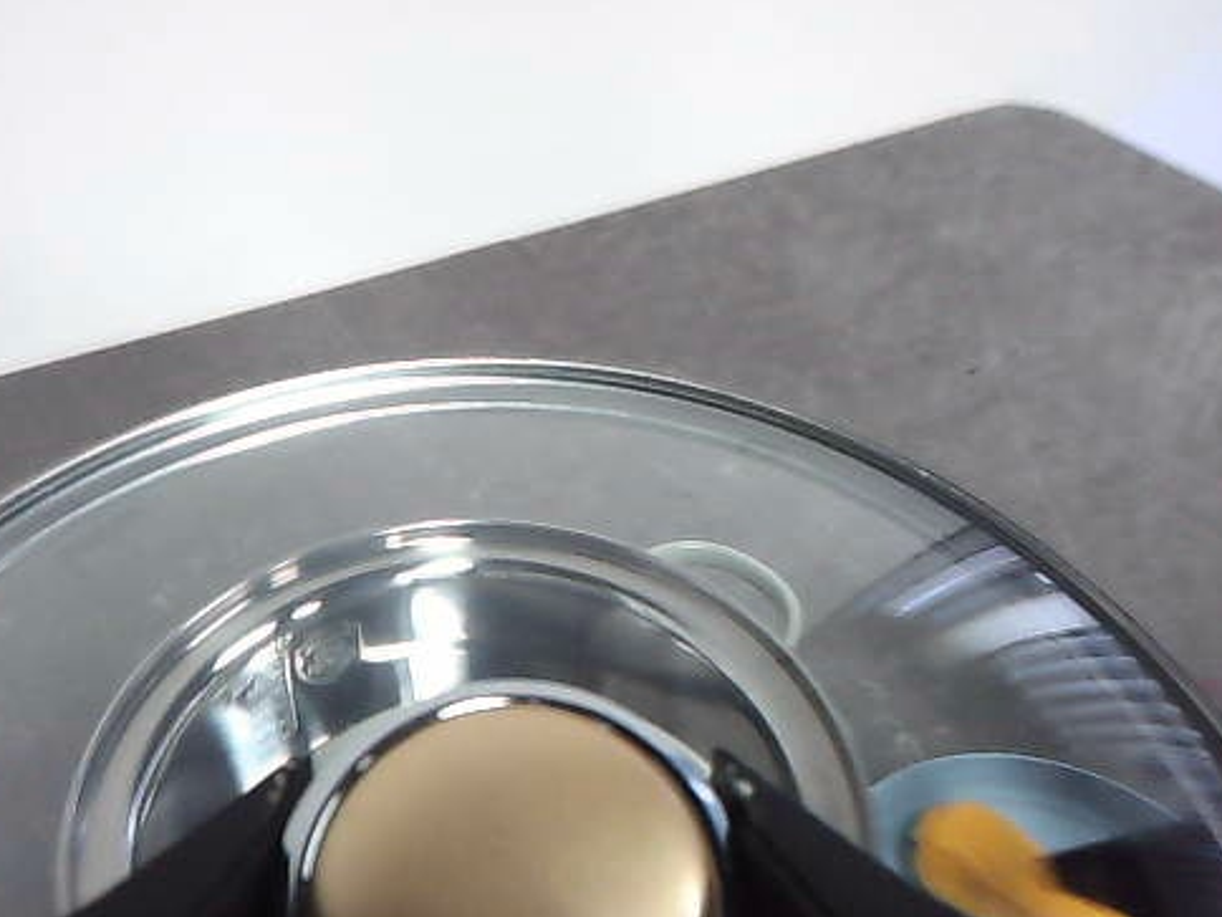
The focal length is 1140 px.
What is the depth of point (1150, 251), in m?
0.835
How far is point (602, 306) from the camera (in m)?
0.781
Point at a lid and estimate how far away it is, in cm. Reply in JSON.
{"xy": [233, 594], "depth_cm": 18.7}
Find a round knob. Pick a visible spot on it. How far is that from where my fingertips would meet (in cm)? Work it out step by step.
Where the fingertips would meet: at (508, 791), depth ≈ 13.3 cm
Round knob: at (516, 885), depth ≈ 9.9 cm
Forward = object depth − fingertip depth = 9.9 − 13.3 = -3.4 cm
Right of the fingertips ≈ 0.1 cm
Down from the fingertips ≈ 0.1 cm
Straight-line distance = √(forward² + right² + down²) = √((-3.4)² + 0.1² + 0.1²) = 3.4 cm
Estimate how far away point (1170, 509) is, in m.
0.635
